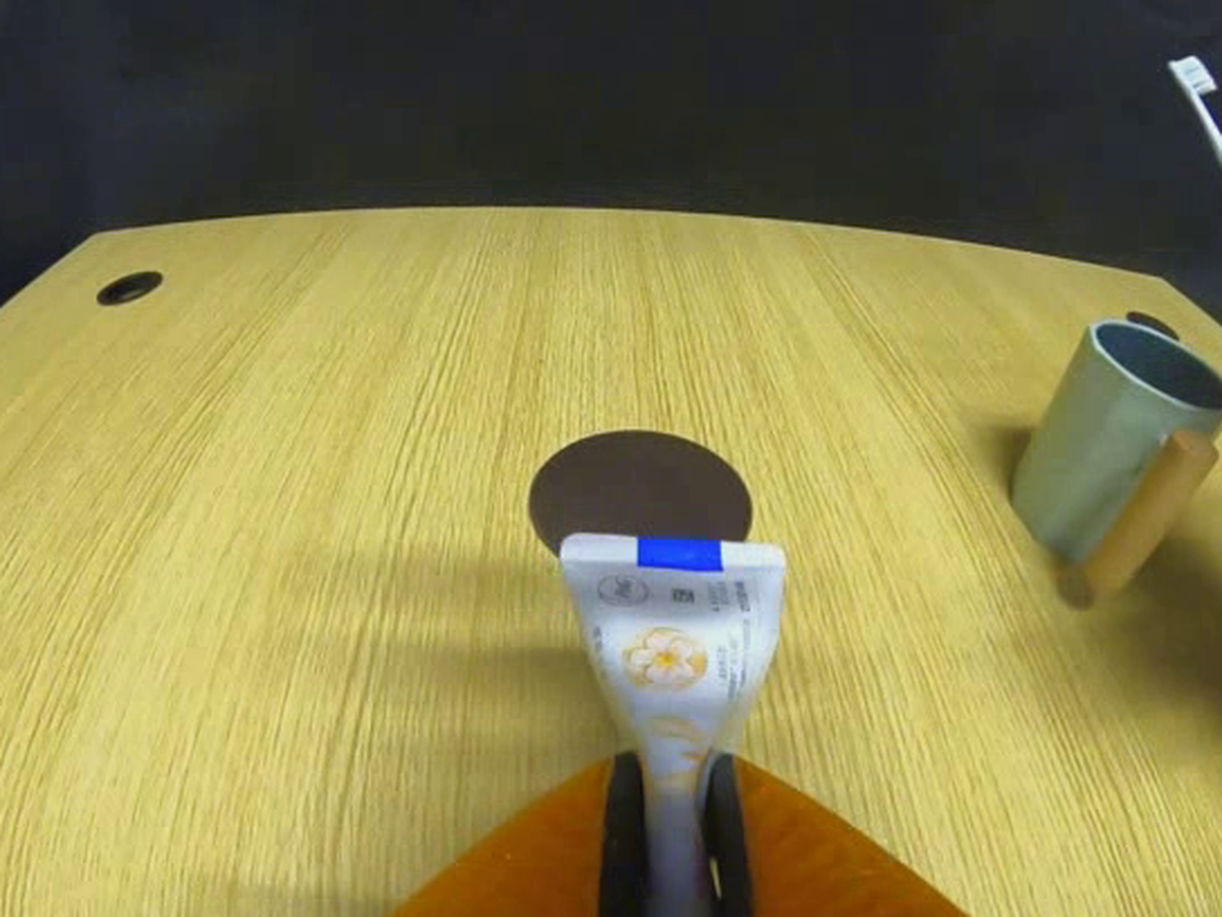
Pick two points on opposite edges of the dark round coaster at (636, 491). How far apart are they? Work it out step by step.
True size ≈ 8.8 cm
Edges: (529, 494), (742, 481)
Size in the image = √((742 - 529)² + (494 - 481)²) = 213 px
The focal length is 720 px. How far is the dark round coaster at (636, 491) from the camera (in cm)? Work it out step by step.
Distance from the camera = focal length × true size / size in the image = 720 × 8.8 / 213 = 29.7 cm
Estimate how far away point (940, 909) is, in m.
0.080
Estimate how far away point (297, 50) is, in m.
0.394
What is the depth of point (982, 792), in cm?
19.3
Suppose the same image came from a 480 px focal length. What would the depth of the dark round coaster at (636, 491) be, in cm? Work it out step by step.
Distance from the camera = focal length × true size / size in the image = 480 × 8.8 / 213 = 19.8 cm
